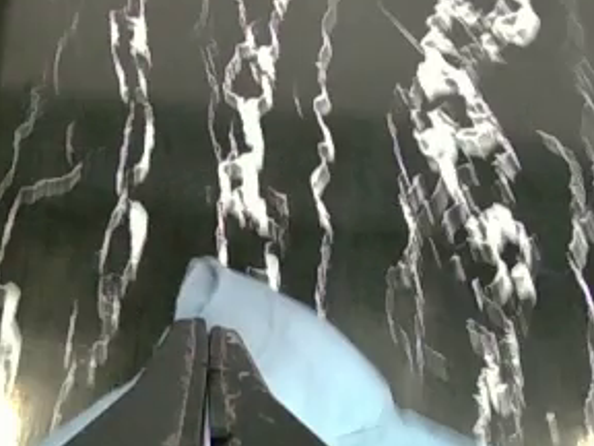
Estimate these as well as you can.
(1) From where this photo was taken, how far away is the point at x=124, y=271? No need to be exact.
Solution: Roughly 39 cm
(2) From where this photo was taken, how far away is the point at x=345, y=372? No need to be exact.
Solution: Roughly 39 cm
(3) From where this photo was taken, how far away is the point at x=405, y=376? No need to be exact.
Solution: Roughly 40 cm
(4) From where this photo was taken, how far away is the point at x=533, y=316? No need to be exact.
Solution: Roughly 41 cm
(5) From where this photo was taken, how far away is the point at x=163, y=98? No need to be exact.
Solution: Roughly 40 cm
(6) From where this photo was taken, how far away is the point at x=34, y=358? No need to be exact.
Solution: Roughly 37 cm
